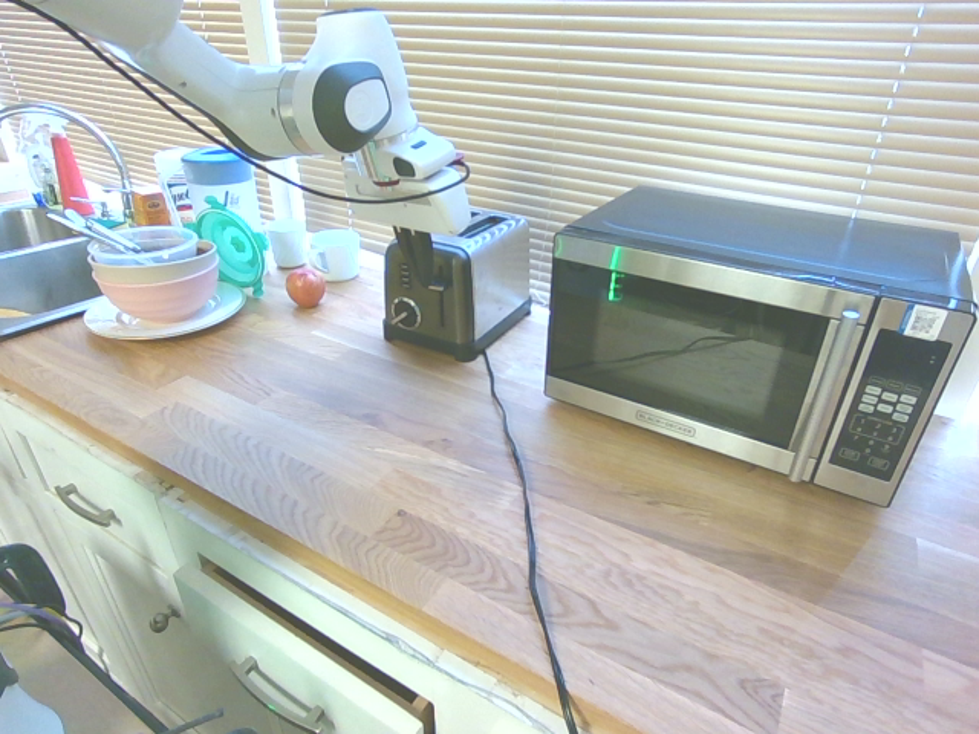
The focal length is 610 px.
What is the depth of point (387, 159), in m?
0.705
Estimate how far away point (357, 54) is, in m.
0.625
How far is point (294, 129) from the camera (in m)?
0.616
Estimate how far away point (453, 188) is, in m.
0.713
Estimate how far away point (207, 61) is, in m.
0.595
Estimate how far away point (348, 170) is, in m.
0.802
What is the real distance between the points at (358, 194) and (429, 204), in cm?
13.7
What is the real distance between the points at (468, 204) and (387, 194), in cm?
11.8
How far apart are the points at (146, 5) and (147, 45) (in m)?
0.043
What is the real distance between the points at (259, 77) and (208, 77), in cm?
5.0
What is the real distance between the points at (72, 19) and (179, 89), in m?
0.156
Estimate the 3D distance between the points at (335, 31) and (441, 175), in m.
0.179
